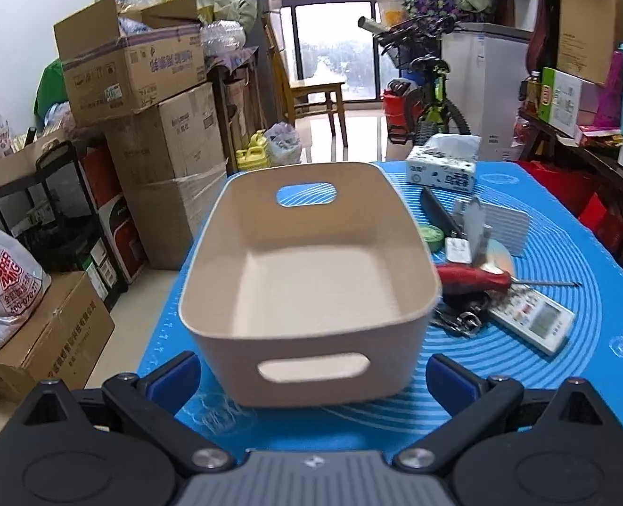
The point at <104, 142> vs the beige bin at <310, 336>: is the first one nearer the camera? No.
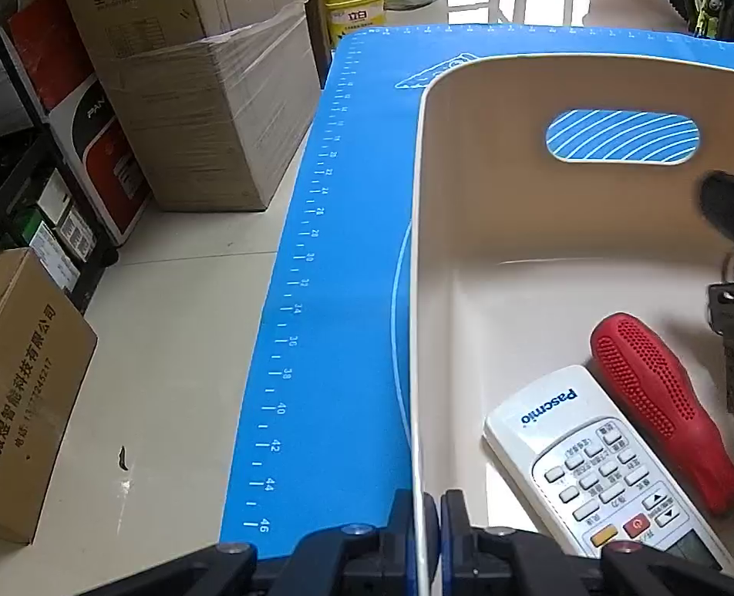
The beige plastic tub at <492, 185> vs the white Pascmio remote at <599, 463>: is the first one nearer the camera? No.
